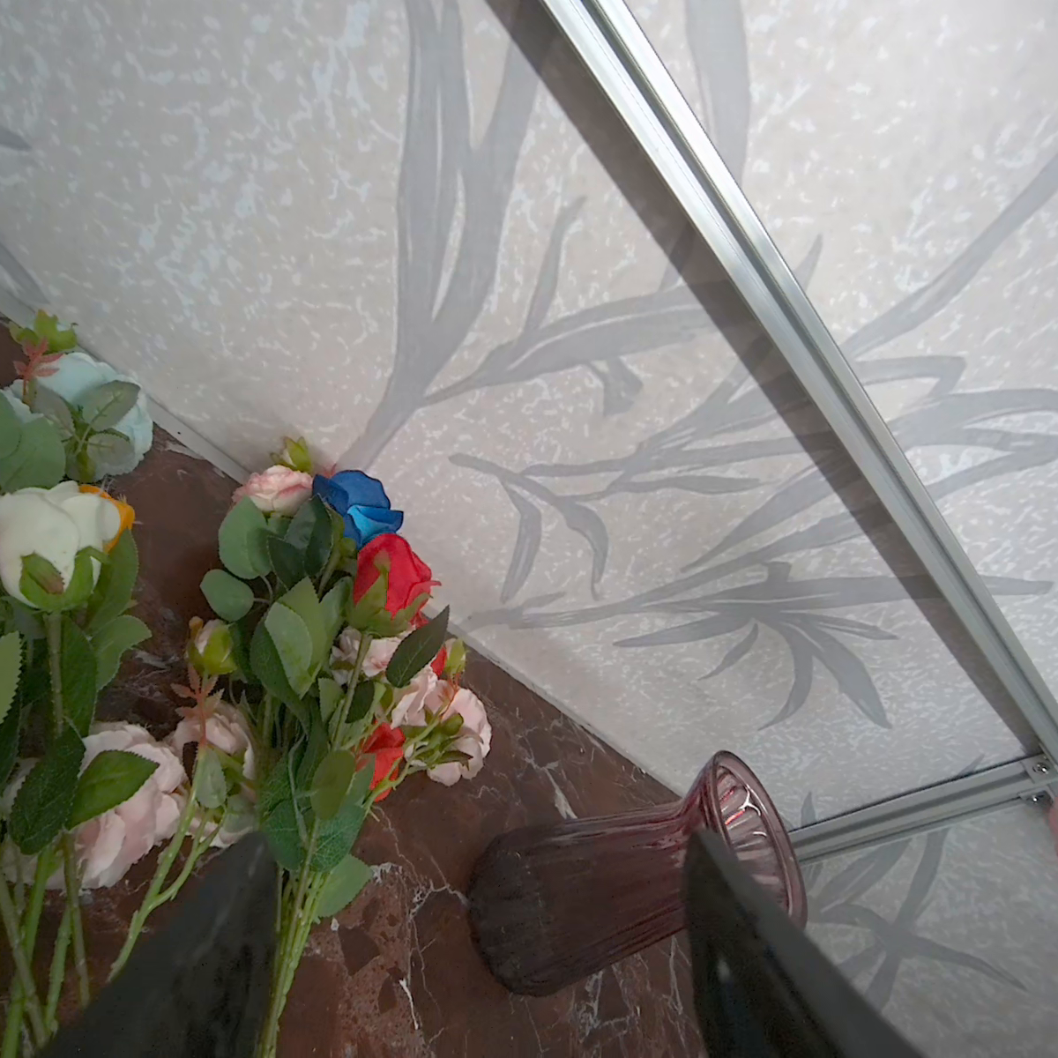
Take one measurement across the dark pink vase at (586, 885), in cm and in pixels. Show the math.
Actual size ~ 22.8 cm
Endpoints: (470, 917), (785, 832)
Size in the image = sqrt((785 - 470)**2 + (917 - 832)**2) = 326 px
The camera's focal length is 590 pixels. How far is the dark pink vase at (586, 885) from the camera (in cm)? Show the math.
Depth = focal length * actual size / size in the image = 590 * 22.8 / 326 = 41.3 cm
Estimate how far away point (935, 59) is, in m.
0.34
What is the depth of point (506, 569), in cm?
59.2
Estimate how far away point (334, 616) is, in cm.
38.7
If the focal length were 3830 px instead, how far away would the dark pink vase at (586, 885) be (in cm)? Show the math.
Depth = focal length * actual size / size in the image = 3830 * 22.8 / 326 = 267.9 cm
